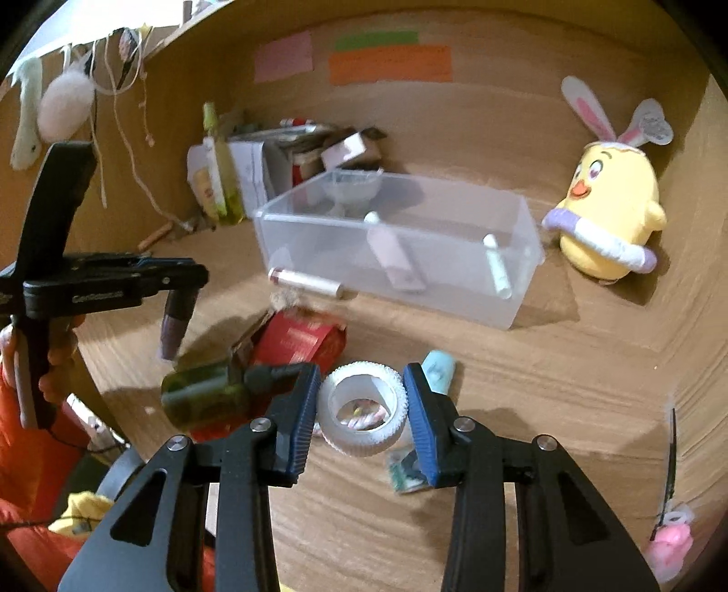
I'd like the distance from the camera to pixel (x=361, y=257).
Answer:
About 23.7 cm.
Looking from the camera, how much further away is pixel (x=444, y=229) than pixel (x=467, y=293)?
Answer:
About 12.9 cm.
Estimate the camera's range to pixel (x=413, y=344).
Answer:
About 21.6 cm.
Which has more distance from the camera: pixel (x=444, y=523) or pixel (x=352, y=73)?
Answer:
Pixel (x=352, y=73).
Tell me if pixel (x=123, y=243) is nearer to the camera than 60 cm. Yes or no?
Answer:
Yes.
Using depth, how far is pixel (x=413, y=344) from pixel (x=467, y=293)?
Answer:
About 6.1 cm.
